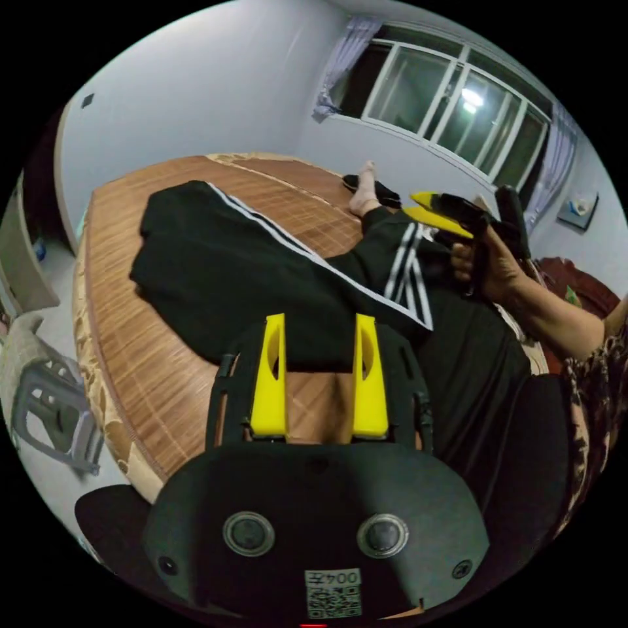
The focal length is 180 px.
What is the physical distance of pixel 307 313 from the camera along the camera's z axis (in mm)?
325

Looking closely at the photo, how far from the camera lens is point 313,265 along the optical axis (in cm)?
38.6

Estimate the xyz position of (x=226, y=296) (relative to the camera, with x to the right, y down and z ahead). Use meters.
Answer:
(-0.164, -0.043, 0.311)

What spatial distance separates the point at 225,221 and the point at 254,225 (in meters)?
0.09

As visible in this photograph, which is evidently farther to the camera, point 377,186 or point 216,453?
point 377,186

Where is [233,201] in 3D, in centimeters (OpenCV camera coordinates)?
(-27.8, -39.1, 50.6)

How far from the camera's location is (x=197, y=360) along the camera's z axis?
240mm

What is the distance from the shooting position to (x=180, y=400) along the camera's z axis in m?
0.20

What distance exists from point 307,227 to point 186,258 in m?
0.38

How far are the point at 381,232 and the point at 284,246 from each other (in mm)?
276

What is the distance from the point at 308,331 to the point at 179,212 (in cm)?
52.7

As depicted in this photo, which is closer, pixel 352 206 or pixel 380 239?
pixel 380 239

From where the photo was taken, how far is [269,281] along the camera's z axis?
13.68 inches

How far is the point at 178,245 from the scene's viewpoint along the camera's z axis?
33.7 cm

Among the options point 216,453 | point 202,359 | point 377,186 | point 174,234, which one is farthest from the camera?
point 377,186

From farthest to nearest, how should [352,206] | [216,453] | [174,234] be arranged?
[352,206], [174,234], [216,453]

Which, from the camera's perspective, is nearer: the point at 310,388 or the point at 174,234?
the point at 310,388

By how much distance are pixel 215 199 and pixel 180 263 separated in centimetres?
33.2

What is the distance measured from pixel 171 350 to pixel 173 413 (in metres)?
0.10

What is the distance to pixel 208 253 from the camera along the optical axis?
0.35 metres

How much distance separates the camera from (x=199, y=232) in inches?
14.91

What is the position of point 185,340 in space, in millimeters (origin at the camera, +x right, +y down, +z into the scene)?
(-209, 33, 249)

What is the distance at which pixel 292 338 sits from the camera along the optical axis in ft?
0.96
